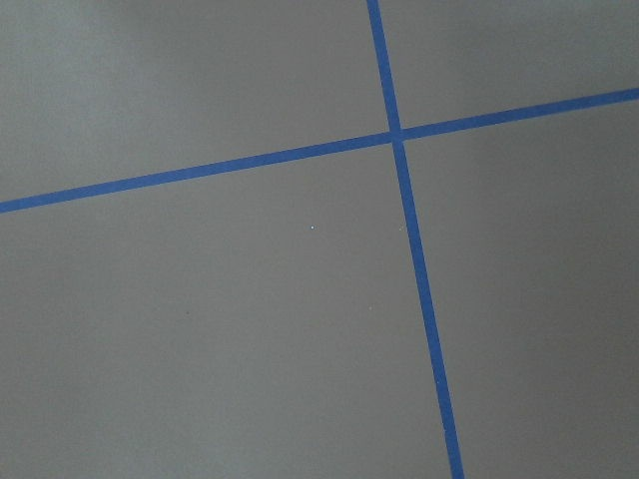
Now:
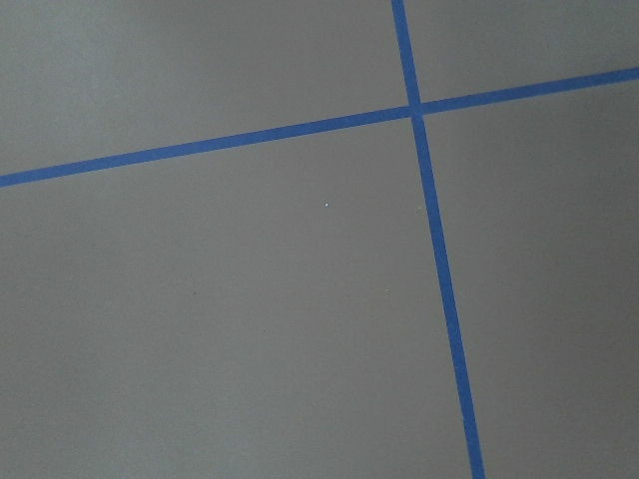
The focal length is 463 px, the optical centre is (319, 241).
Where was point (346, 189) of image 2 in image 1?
[331, 211]
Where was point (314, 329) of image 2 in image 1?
[301, 346]
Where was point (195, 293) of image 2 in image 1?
[188, 312]
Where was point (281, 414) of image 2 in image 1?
[270, 428]
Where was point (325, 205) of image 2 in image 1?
[312, 227]
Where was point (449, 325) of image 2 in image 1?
[431, 341]
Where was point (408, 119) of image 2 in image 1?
[390, 144]
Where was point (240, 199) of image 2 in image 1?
[230, 221]
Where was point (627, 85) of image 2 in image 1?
[597, 110]
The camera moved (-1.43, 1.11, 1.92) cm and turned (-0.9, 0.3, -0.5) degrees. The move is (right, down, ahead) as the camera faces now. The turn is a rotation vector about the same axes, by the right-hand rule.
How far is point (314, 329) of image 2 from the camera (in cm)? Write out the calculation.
Same point in image 1: (301, 346)
Lens distortion: small
With the camera's turn undone = (301, 346) rotated by (0.9, -0.3, 0.5) degrees = (298, 338)
Parallax in x = 298 - 314 = -16 px
Pixels from centre = 298 - 319 = -21 px
Depth = (focal length * move right - pixels from centre * move ahead) / parallax = (463 * (-1.43) - (-21) * 1.92) / (-16) = (-662.09 - (-40.32)) / (-16) = -621.77 / (-16) = 38.9 cm
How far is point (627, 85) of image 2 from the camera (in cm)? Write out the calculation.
Same point in image 1: (597, 110)
Lens distortion: small
With the camera's turn undone = (597, 110) rotated by (0.9, -0.3, 0.5) degrees = (596, 105)
Parallax in x = 596 - 627 = -31 px
Pixels from centre = 596 - 319 = 277 px
Depth = (focal length * move right - pixels from centre * move ahead) / parallax = (463 * (-1.43) - 277 * 1.92) / (-31) = (-662.09 - 531.84) / (-31) = -1193.93 / (-31) = 38.5 cm
